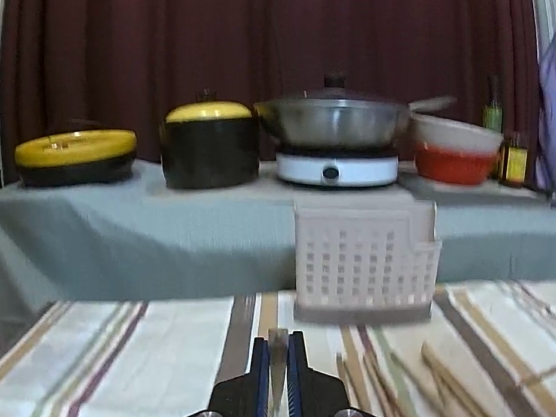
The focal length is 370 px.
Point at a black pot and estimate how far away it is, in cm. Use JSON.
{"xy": [210, 139], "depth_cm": 67.3}
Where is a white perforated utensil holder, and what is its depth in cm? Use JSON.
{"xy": [366, 266], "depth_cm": 43.4}
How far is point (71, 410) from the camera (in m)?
0.297
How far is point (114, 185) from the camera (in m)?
0.727
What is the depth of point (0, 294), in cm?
60.6
